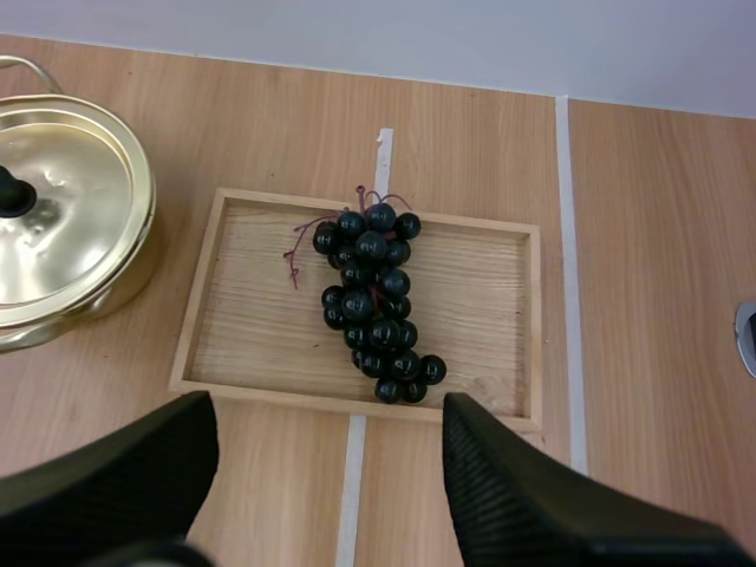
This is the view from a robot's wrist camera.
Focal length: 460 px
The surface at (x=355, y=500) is 0 millimeters above the table.
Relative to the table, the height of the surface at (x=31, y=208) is 78 millimeters.
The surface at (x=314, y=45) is 26 millimeters above the table.
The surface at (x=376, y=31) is 50 millimeters above the table.
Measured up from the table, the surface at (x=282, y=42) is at 25 millimeters.
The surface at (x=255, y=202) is 21 millimeters above the table.
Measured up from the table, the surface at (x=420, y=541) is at 0 millimeters.
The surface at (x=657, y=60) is 52 millimeters above the table.
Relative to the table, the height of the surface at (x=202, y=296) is 21 millimeters.
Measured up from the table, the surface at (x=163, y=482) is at 244 millimeters.
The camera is 350 millimeters above the table.
